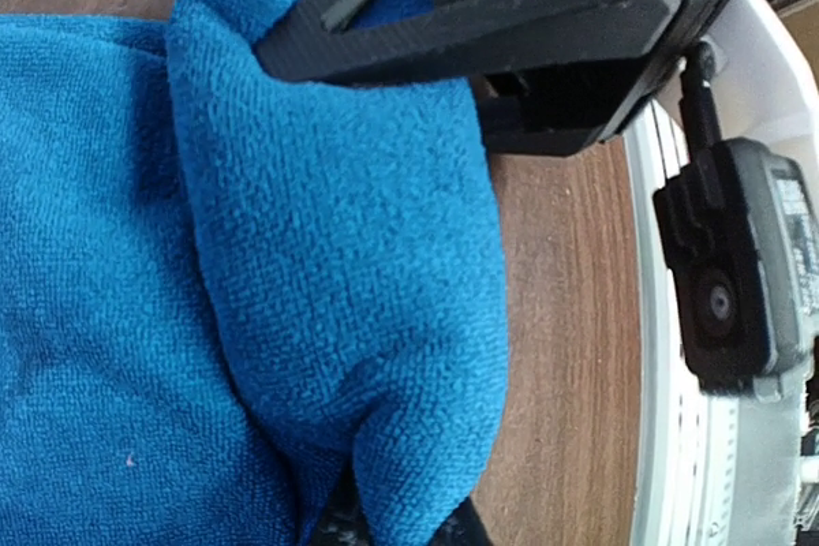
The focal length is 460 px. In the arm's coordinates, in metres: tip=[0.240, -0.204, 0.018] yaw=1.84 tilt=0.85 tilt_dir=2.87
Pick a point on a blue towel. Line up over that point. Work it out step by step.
Blue towel: pixel (225, 273)
Spot straight below the gripper: (364, 456)
Gap right in the image ≈ -0.040 m
Gap up in the image ≈ 0.040 m
Image right, in the arm's axes = (cos(yaw), sin(yaw)) = (cos(1.84), sin(1.84)) = (-0.266, 0.964)
Image up, in the arm's axes = (-sin(yaw), cos(yaw)) = (-0.964, -0.266)
Move = gap right × image right + gap up × image up = -0.040 × (-0.266, 0.964) + 0.040 × (-0.964, -0.266) = (-0.028, -0.049) m
New position = tip + move = (0.240, -0.204) + (-0.028, -0.049) = (0.212, -0.253) m
Distance to move = √((-0.028)² + (-0.049)²) = 0.056 m
Lined up before moving (within 0.02 m)? 0.056 ≥ 0.02, so no
